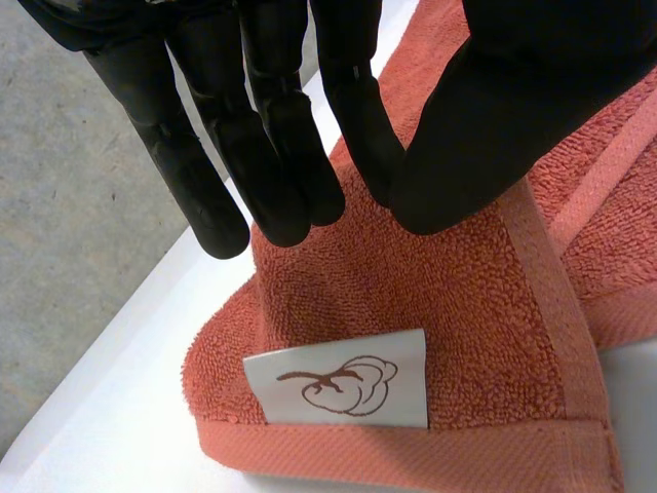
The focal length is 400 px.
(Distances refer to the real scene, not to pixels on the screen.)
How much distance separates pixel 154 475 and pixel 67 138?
0.445 m

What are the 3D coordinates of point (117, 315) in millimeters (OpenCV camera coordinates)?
(-287, 89, 543)

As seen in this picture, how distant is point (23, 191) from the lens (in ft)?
1.590

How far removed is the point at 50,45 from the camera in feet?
1.565

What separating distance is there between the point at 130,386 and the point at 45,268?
275 millimetres

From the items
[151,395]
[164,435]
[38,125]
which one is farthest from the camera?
[38,125]

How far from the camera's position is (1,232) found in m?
0.480

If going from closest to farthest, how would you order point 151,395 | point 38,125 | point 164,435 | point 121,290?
point 164,435 → point 151,395 → point 38,125 → point 121,290

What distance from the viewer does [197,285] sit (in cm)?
38.3

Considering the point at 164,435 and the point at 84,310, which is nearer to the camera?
the point at 164,435

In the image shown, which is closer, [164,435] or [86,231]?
[164,435]

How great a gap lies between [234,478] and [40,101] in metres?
0.512

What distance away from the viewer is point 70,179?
19.92 inches

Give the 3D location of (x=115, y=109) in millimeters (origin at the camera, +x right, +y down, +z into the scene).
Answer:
(-278, -183, 520)

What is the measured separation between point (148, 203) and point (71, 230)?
9.9 centimetres

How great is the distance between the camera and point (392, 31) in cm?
45.8

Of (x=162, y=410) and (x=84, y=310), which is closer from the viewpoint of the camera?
(x=162, y=410)

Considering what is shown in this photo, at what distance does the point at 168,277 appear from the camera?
0.474 m

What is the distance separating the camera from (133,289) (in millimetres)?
560

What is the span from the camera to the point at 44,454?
382mm

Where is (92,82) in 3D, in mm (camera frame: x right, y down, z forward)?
(-298, -211, 503)

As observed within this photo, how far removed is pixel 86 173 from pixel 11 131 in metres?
0.086

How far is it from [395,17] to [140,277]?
1.575 ft
